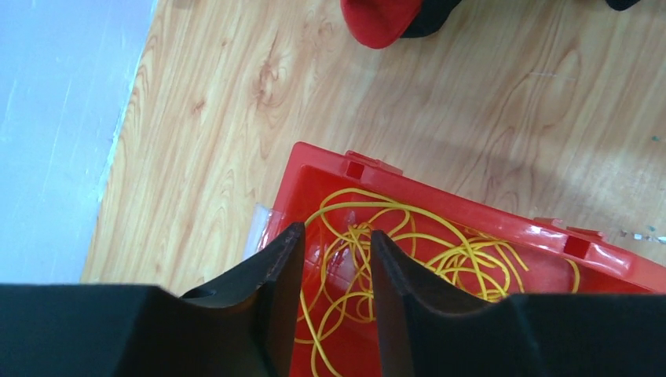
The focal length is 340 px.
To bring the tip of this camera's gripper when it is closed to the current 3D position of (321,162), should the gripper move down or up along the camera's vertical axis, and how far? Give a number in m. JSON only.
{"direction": "up", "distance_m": 0.032}

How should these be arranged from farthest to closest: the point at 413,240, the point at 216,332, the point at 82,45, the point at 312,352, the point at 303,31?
the point at 82,45, the point at 303,31, the point at 413,240, the point at 312,352, the point at 216,332

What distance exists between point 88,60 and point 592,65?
0.366 metres

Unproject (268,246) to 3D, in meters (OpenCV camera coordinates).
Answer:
(-0.024, 0.019, 0.116)

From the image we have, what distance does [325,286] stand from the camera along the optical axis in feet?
0.764

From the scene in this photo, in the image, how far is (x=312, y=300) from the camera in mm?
223

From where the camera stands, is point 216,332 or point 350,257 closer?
point 216,332

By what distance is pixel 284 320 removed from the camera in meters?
0.102

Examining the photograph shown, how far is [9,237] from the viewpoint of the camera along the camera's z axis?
282mm

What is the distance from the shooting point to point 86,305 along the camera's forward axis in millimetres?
33

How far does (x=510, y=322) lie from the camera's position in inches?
1.41

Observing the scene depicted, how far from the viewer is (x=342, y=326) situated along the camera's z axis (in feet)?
0.728

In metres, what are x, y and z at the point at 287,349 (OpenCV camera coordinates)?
(-0.017, 0.051, 0.109)

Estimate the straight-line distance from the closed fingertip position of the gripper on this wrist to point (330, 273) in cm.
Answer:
9.1

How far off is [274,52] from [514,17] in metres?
0.166

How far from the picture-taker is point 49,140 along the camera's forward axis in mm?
281

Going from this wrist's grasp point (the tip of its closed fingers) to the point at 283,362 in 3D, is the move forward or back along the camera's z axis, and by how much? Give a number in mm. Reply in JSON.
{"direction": "back", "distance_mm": 46}

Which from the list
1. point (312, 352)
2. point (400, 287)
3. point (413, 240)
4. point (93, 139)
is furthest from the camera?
point (93, 139)

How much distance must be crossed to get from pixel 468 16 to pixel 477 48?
21mm

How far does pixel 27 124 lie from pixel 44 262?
133 mm

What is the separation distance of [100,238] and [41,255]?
0.152ft

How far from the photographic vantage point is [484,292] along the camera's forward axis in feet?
0.639

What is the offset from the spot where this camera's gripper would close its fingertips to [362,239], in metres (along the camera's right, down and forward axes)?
(0.016, 0.013, 0.076)

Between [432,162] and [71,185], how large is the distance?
1.049 feet

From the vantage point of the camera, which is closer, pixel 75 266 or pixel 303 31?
pixel 303 31

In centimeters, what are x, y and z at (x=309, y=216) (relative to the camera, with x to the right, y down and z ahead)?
(-1.5, 1.3, 18.0)

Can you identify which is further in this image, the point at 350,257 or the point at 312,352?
the point at 350,257
